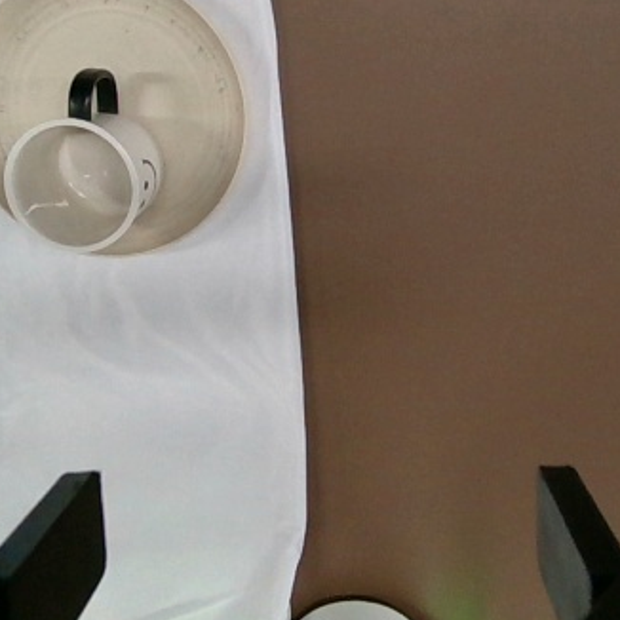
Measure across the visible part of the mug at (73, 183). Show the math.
Real size ≈ 10.8 cm
Endpoints: (32, 230), (130, 121)
Apparent size = √((130 − 32)² + (230 − 121)²) = 147 px
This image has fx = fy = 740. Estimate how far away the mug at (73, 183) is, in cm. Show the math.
Distance = focal length × real size / apparent size = 740 × 10.8 / 147 = 54.4 cm
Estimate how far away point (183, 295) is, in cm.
62.4
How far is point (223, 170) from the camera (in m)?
0.591
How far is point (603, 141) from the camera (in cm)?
59.3
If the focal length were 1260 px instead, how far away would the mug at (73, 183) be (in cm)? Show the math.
Distance = focal length × real size / apparent size = 1260 × 10.8 / 147 = 92.6 cm
